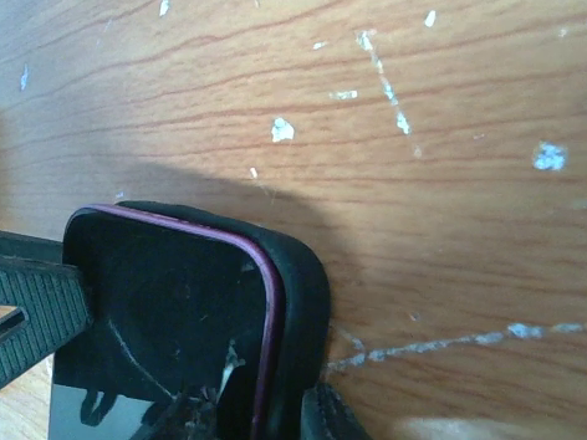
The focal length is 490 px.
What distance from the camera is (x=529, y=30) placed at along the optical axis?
75mm

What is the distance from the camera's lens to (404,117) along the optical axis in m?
0.088

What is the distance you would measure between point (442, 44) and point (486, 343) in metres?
0.049

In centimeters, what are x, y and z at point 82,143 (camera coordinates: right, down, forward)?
(-7.3, -2.6, 16.3)

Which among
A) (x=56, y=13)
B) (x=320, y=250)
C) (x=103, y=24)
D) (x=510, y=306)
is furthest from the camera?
(x=56, y=13)

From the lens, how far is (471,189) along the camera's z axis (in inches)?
3.14

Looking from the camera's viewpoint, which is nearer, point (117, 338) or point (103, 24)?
point (117, 338)

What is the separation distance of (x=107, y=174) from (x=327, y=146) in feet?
0.281

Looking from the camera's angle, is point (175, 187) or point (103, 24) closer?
point (175, 187)

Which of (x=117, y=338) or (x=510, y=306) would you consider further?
(x=117, y=338)

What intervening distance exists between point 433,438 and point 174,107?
99 millimetres

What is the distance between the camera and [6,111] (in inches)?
8.27

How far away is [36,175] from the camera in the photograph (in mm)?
188

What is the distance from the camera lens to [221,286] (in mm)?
94

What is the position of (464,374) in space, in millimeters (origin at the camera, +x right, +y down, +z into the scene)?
(27, 25, 80)

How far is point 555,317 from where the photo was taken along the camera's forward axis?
2.83 inches

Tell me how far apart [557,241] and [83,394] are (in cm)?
11.3

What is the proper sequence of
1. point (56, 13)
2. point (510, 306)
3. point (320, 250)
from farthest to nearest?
1. point (56, 13)
2. point (320, 250)
3. point (510, 306)

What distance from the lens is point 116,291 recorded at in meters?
0.114

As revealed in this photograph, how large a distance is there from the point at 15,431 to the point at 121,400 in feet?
0.420

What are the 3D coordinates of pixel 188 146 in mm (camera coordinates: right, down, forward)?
(-27, -19, 126)

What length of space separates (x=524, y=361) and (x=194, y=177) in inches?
3.31

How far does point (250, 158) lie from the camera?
11.1 cm
